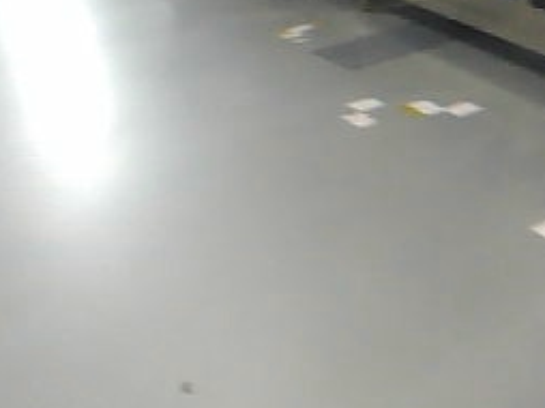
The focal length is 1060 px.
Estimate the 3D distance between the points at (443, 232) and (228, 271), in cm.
39.0
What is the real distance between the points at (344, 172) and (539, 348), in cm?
66.2
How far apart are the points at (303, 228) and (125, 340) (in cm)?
41.7
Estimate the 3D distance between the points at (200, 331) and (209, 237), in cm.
27.4
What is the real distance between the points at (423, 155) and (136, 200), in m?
0.58
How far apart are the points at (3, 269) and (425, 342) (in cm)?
78.1
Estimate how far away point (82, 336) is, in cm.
164.7
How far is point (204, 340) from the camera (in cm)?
161.3
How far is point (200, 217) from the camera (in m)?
1.93
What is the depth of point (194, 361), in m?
1.57
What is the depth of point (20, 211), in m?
2.00
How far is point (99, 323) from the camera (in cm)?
168.3
